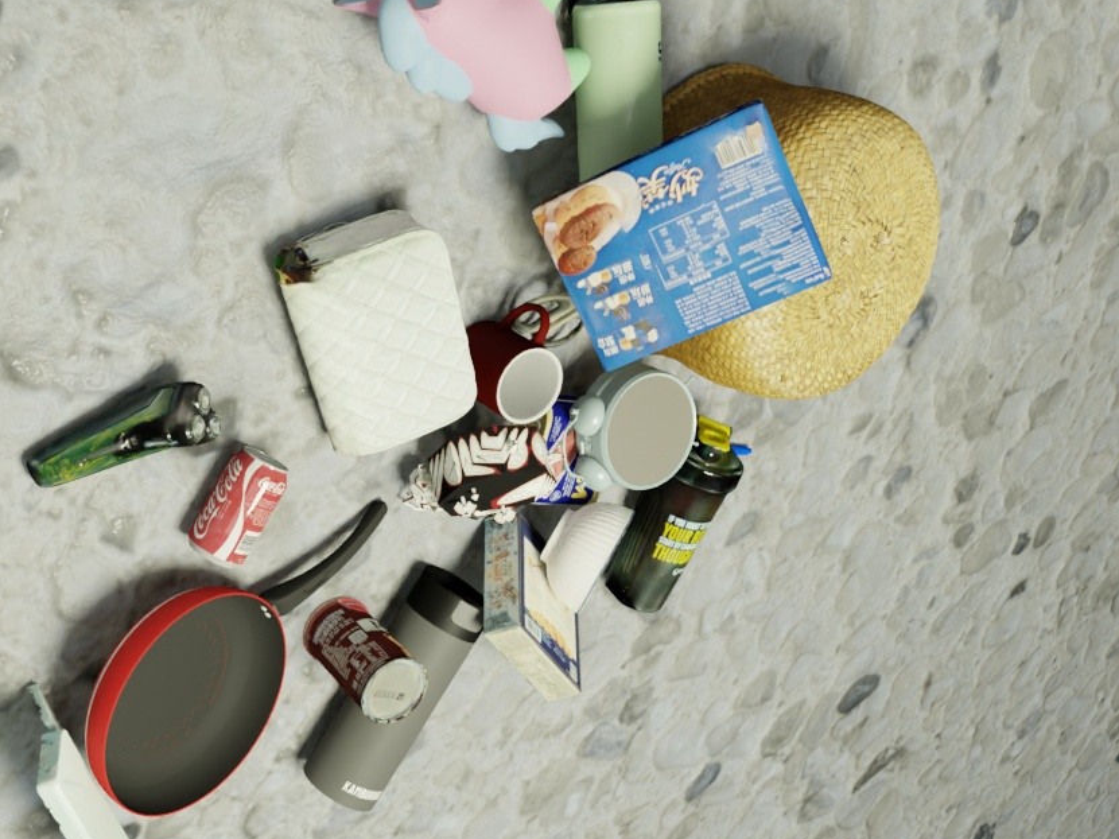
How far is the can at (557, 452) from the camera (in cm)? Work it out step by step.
Endpoints: (561, 399), (564, 505)
Actual size ≈ 10.6 cm
Size in the image = √((564 - 561)² + (505 - 399)²) = 106 px
Focal length ≈ 1240 px
Depth = focal length × actual size / size in the image = 1240 × 10.6 / 106 = 124.0 cm
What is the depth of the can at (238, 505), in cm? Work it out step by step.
Endpoints: (268, 456), (210, 559)
Actual size ≈ 10.2 cm
Size in the image = √((268 - 210)² + (559 - 456)²) = 118 px
Depth = focal length × actual size / size in the image = 1240 × 10.2 / 118 = 107.2 cm
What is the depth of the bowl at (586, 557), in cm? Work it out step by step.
Endpoints: (619, 504), (563, 605)
Actual size ≈ 11.6 cm
Size in the image = √((619 - 563)² + (605 - 504)²) = 115 px
Depth = focal length × actual size / size in the image = 1240 × 11.6 / 115 = 125.1 cm
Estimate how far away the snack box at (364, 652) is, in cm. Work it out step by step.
Endpoints: (314, 610), (412, 710)
Actual size ≈ 13.2 cm
Size in the image = √((412 - 314)² + (710 - 610)²) = 140 px
Depth = focal length × actual size / size in the image = 1240 × 13.2 / 140 = 116.9 cm
